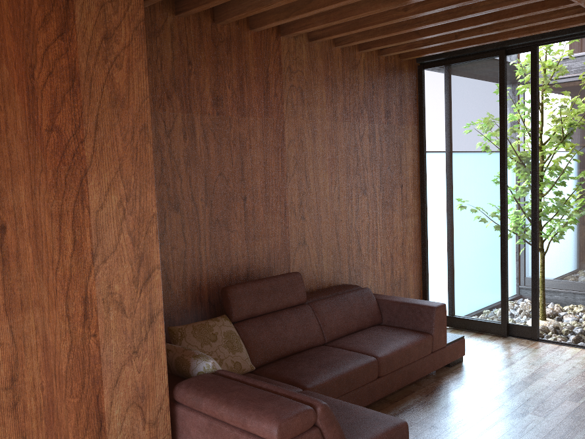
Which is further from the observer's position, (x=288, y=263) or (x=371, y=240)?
(x=371, y=240)

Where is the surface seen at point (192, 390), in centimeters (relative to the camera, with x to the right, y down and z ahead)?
(-40, 67, 229)

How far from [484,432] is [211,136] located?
87.8 inches

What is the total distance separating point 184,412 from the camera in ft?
7.60

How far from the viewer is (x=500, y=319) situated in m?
4.77

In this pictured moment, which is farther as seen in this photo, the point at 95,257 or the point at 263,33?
the point at 263,33

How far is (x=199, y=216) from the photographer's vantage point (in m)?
3.44

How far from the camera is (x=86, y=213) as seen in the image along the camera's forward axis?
6.69ft

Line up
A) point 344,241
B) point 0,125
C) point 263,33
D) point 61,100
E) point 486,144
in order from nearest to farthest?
point 0,125 → point 61,100 → point 263,33 → point 344,241 → point 486,144

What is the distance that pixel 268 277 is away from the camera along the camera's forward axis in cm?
360

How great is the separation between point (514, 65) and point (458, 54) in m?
0.46

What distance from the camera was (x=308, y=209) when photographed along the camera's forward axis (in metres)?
4.12

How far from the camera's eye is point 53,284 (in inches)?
77.1

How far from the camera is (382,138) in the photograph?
474cm

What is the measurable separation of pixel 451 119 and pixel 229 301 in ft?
8.74

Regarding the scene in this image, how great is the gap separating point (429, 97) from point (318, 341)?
250 centimetres

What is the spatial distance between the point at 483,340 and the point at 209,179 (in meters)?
2.64

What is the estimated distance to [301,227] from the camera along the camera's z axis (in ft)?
13.4

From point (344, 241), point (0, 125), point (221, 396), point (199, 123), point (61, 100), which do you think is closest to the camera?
point (0, 125)

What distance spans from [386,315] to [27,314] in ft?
8.96

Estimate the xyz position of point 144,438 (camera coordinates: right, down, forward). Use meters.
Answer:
(-0.57, 0.84, 2.22)

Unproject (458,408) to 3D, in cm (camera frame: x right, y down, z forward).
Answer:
(96, 109, 337)

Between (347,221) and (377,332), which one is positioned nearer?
(377,332)
